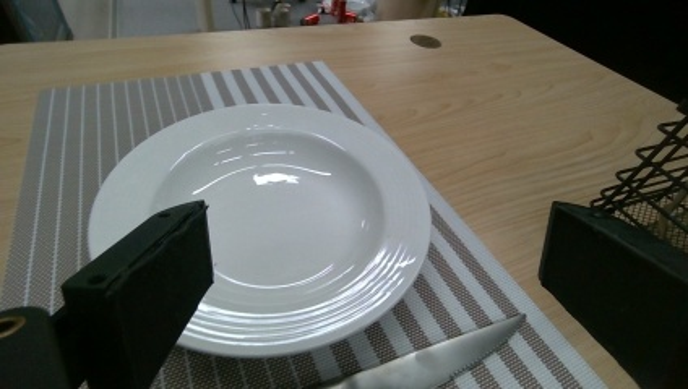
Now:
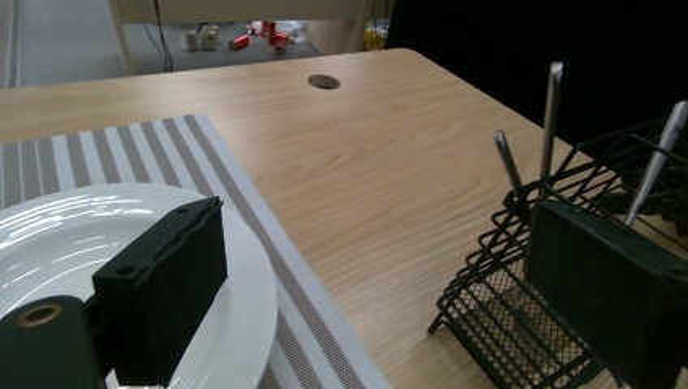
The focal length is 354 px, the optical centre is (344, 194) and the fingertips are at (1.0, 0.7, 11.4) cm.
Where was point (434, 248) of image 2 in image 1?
[552, 189]
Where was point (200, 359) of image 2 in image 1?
[362, 245]
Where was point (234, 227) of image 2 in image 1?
[381, 146]
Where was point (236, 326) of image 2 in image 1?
[397, 220]
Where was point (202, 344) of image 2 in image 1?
[360, 236]
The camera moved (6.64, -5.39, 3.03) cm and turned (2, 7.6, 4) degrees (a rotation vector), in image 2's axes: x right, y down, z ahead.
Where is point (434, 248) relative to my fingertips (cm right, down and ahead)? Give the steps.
Match in image 1: (552, 189)
Lens distortion: small
Corrected for the turn = (552, 189) rotated by (-2, -7.6, -4) degrees = (493, 189)
Shift in x = 493 − 434 = 59 px
Pixels from centre = 493 − 344 = 149 px
Depth = (focal length × move right − pixels from centre × move ahead) ÷ shift = (354 × 6.64 − 149 × 3.03) ÷ 59 = (2350.56 − 451.47) ÷ 59 = 1899.09 ÷ 59 = 32.2 cm
Right of the camera = (x − centre x) × depth ÷ focal length = (434 − 344) × 32.2 ÷ 354 = 8.2 cm
Down from the camera = (y − centre y) × depth ÷ focal length = (248 − 194) × 32.2 ÷ 354 = 4.9 cm
From the fingertips = (right, down, depth) − fingertips = (8.2, 4.9, 32.2) − (1.0, 0.7, 11.4) = (7.2, 4.2, 20.8) cm
Between the fingers? no
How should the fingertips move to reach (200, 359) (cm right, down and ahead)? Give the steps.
Match in image 1: (362, 245)
Lens distortion: small
Corrected for the turn = (362, 245) rotated by (-2, -7.6, -4) degrees = (319, 258)
Shift in x = 319 − 200 = 119 px
Pixels from centre = 319 − 344 = -25 px
Depth = (focal length × move right − pixels from centre × move ahead) ÷ shift = (354 × 6.64 − (-25) × 3.03) ÷ 119 = (2350.56 − (-75.75)) ÷ 119 = 2426.31 ÷ 119 = 20.4 cm
Right of the camera = (x − centre x) × depth ÷ focal length = (200 − 344) × 20.4 ÷ 354 = -8.3 cm
Down from the camera = (y − centre y) × depth ÷ focal length = (359 − 194) × 20.4 ÷ 354 = 9.5 cm
From the fingertips = (right, down, depth) − fingertips = (-8.3, 9.5, 20.4) − (1.0, 0.7, 11.4) = (-9.3, 8.8, 9.0) cm
Between the fingers? no
